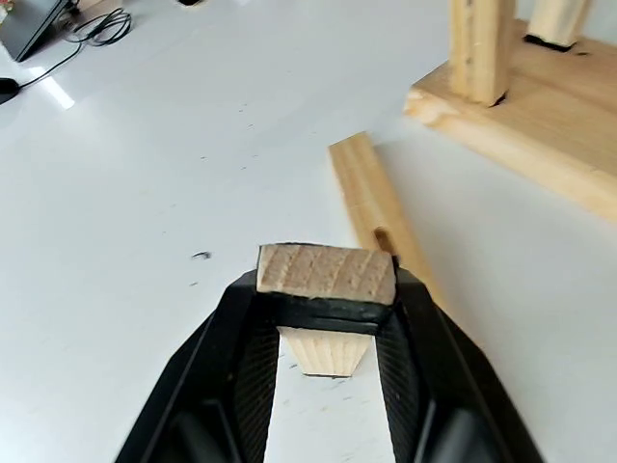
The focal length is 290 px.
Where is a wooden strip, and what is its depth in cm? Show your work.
Location: (371, 202)
Edges: (360, 241), (406, 220)
Size in the image = √((406 − 360)² + (241 − 220)²) = 51 px
Real size ≈ 3.1 cm
Depth = focal length × real size ÷ size in the image = 290 × 3.1 ÷ 51 = 17.6 cm
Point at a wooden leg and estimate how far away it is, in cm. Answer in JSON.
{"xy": [480, 23], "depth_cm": 17.6}
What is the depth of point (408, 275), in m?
0.078
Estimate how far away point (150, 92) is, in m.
0.340
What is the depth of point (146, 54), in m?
0.394
